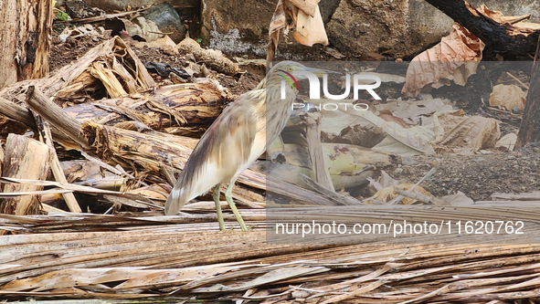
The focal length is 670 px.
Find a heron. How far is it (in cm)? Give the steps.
Location: (238, 138)
Edges: (171, 214), (301, 65)
Size in the image = √((301 − 171)² + (214 − 65)²) = 198 px
Physical size ≈ 37.6 cm
Depth = focal length × physical size ÷ size in the image = 670 × 37.6 ÷ 198 = 127.2 cm
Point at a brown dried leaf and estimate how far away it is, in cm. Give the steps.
Location: (445, 62)
Edges: (401, 90), (481, 40)
Size in the image = √((481 − 401)² + (90 − 40)²) = 94 px
Physical size ≈ 29.1 cm
Depth = focal length × physical size ÷ size in the image = 670 × 29.1 ÷ 94 = 207.4 cm
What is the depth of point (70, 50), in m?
2.617
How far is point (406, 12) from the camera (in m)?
2.884
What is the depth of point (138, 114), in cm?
196.9
